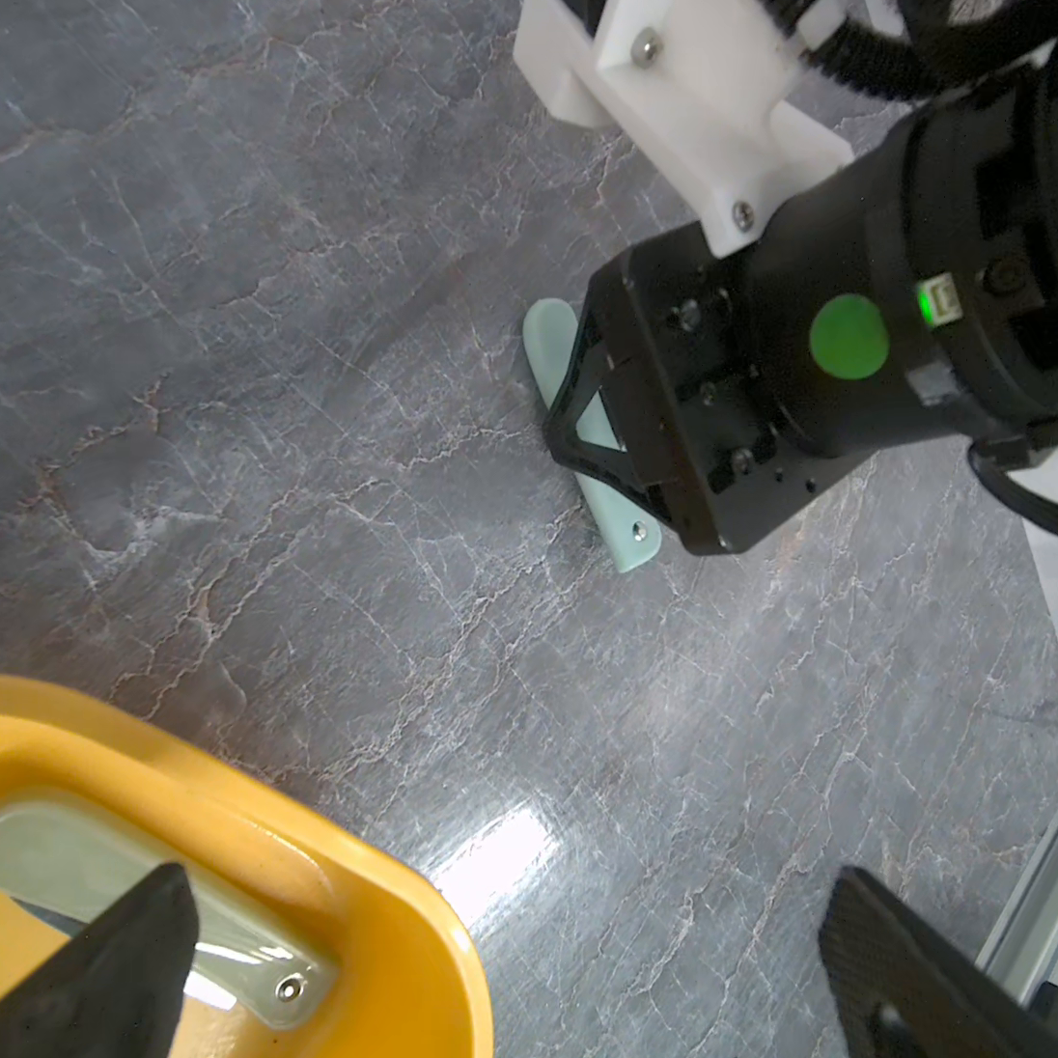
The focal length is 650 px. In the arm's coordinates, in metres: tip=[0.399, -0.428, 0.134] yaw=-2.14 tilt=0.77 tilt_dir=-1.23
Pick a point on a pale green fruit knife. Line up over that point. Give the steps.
Pale green fruit knife: pixel (547, 349)
Going straight down, the gripper lands at: (300, 757)
Gap right in the image ≈ 0.080 m
Gap up in the image ≈ 0.128 m
Image right, in the arm's axes = (cos(yaw), sin(yaw)) = (cos(-2.14), sin(-2.14)) = (-0.539, -0.842)
Image up, in the arm's axes = (-sin(yaw), cos(yaw)) = (0.842, -0.539)
Move = gap right · image right + gap up · image up = 0.080 · (-0.539, -0.842) + 0.128 · (0.842, -0.539) = (0.065, -0.136) m
New position = tip + move = (0.399, -0.428) + (0.065, -0.136) = (0.464, -0.564) m
Distance to move = √(0.065² + (-0.136)²) = 0.151 m
Lined up already (within 0.02 m)? 0.151 ≥ 0.02, so no
